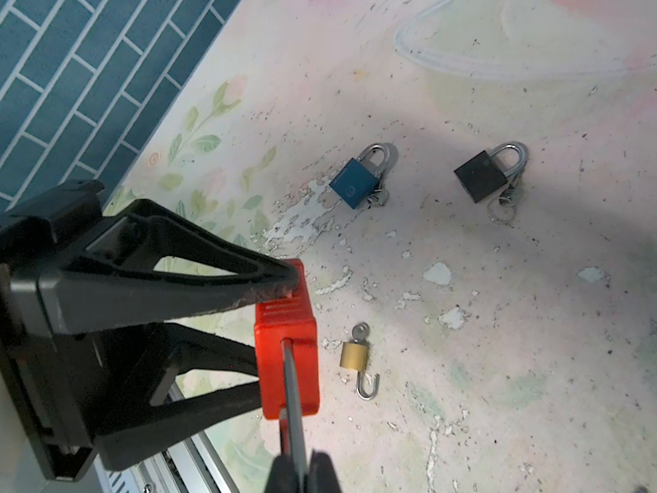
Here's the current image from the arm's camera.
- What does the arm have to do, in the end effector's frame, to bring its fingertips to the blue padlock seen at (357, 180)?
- Right by 6.2 cm, then down by 3.9 cm, then forward by 30.8 cm.
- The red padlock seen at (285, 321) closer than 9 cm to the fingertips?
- Yes.
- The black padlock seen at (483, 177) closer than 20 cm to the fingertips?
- No.
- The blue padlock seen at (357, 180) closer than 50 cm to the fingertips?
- Yes.
